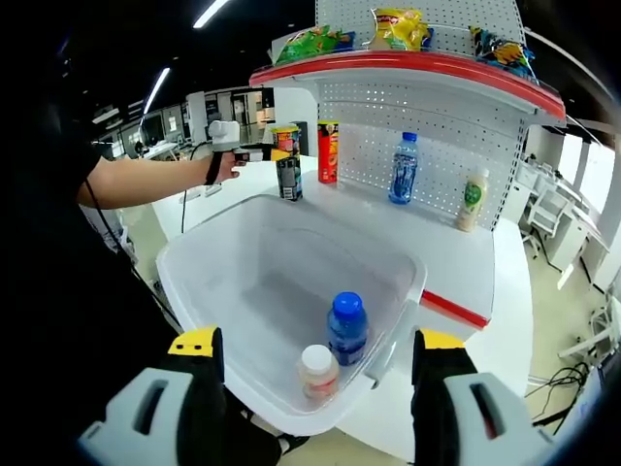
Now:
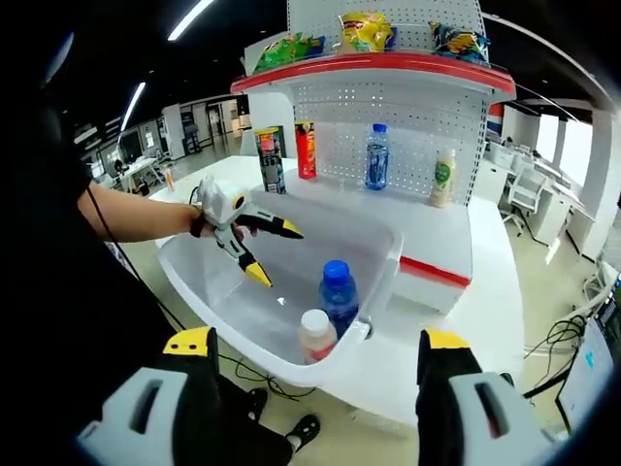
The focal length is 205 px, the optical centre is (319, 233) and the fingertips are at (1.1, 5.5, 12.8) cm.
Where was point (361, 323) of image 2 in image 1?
[367, 378]
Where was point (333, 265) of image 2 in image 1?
[345, 297]
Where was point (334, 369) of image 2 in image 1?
[334, 421]
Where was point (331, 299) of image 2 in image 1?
[338, 333]
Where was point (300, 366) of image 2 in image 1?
[295, 414]
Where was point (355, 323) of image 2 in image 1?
[361, 376]
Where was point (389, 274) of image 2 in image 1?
[406, 318]
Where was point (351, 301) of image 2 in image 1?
[360, 336]
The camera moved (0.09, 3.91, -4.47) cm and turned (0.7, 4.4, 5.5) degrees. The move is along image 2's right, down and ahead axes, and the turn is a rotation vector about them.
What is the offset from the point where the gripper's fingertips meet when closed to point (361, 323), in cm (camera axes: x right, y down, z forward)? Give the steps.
Match in image 1: (367, 378)
Lens distortion: too large to triangulate
Estimated depth ≈ 20.6 cm
Right of the camera ≈ 4.6 cm
Down from the camera ≈ 9.9 cm
Offset = (right, down, depth) − fingertips = (4.6, 9.9, 20.6) − (1.1, 5.5, 12.8) = (3.5, 4.4, 7.8) cm
Between the fingers? no
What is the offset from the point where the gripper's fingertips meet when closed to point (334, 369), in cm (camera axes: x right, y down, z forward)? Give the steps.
Match in image 1: (334, 421)
Lens distortion: too large to triangulate
Estimated depth ≈ 16.6 cm
Right of the camera ≈ 1.4 cm
Down from the camera ≈ 13.1 cm
Offset = (right, down, depth) − fingertips = (1.4, 13.1, 16.6) − (1.1, 5.5, 12.8) = (0.3, 7.6, 3.8) cm
Between the fingers? no
